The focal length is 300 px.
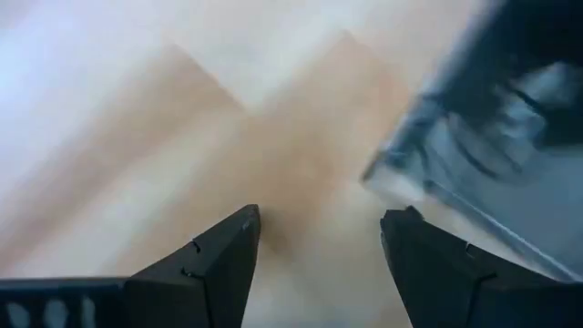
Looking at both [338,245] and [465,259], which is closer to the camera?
[465,259]

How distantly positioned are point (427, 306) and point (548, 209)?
0.085 metres

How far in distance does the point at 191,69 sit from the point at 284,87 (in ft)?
0.125

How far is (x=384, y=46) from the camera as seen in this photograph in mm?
120

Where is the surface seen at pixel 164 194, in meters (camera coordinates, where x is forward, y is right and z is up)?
(0.119, -0.052, -0.011)

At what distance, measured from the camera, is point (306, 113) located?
0.120 meters

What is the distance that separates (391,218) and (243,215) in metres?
0.048

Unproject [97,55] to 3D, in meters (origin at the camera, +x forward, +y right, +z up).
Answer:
(0.118, -0.079, 0.045)

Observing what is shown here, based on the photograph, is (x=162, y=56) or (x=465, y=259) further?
(x=162, y=56)

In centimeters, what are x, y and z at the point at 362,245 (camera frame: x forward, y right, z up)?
(12.0, 2.8, -3.2)

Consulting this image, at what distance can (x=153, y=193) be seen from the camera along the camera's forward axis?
11.8 centimetres

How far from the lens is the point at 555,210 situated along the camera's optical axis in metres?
0.120

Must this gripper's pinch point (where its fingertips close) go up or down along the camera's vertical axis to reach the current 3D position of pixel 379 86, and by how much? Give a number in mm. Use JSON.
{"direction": "up", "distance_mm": 52}

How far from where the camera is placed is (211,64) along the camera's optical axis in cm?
11.9

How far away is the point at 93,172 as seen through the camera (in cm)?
11.8

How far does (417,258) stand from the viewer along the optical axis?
80 millimetres

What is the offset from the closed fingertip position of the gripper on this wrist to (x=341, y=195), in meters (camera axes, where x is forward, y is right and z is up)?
(0.010, 0.009, 0.007)

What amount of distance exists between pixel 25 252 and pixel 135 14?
0.347ft

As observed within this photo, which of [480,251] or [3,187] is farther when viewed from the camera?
[3,187]

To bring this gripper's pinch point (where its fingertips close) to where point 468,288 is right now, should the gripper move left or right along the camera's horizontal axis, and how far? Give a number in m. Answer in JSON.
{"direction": "right", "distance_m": 0.026}

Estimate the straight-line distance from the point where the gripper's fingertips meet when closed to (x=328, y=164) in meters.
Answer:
0.023

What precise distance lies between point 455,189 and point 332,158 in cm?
5.2

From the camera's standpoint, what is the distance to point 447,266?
0.067 metres

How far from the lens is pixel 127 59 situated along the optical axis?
118 mm

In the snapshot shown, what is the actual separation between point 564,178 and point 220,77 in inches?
5.76
